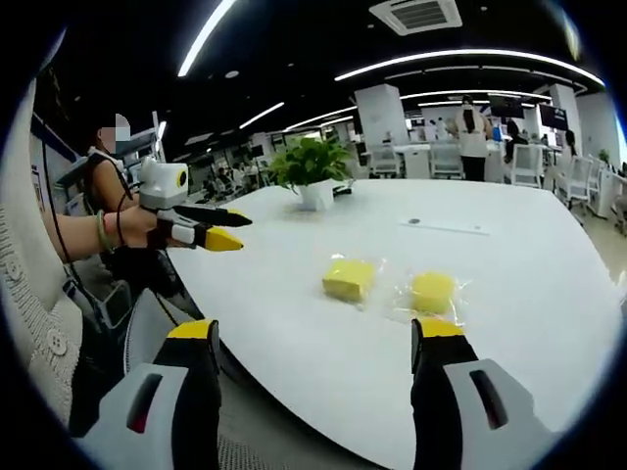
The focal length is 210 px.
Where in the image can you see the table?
[509,264]

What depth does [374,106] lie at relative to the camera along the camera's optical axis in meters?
4.381

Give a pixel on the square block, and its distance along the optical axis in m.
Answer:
(350,278), 0.376 m

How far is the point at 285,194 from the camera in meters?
1.483

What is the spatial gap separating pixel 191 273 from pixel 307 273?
1.460 ft

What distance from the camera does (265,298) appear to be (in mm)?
444

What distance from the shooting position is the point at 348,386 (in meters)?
0.218

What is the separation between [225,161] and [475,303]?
633.8 cm

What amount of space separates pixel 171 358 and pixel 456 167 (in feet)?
11.158

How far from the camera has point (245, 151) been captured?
18.032 ft

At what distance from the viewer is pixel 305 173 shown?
84.2 cm

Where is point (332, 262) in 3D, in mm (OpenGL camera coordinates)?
(45, -79, -517)

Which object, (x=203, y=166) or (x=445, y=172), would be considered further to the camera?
(x=203, y=166)

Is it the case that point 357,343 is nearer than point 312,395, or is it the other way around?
point 312,395

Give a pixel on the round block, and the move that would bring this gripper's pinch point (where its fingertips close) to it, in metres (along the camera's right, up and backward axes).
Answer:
(431, 291), offset (0.180, -0.043, -0.164)

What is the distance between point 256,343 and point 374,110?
5.495 meters

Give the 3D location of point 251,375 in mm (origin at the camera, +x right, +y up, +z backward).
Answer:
(-101, -230, -260)

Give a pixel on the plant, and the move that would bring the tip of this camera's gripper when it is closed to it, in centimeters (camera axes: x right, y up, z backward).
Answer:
(312, 168), offset (-2.2, 29.4, -63.2)

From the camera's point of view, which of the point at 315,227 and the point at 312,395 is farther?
the point at 315,227

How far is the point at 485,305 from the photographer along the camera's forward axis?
0.251 m

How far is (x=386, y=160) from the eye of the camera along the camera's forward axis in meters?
3.254
